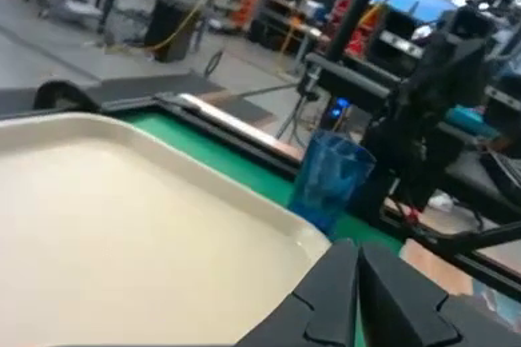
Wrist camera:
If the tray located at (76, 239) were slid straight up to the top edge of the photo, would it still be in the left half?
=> yes
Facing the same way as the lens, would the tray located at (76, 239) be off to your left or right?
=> left
